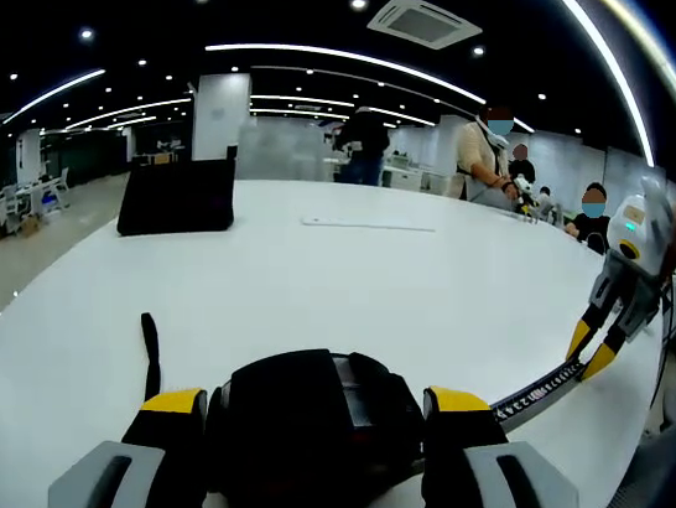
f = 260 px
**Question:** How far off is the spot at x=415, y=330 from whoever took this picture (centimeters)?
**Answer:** 24.6 cm

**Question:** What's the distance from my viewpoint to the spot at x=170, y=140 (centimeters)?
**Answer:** 423.8 cm

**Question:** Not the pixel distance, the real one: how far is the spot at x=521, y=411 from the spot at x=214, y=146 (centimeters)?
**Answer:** 519.8 cm

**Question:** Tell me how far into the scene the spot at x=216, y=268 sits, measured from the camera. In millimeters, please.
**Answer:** 310 mm

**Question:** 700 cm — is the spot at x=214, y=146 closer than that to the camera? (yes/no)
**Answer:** Yes

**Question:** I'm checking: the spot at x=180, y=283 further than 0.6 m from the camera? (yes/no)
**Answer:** No

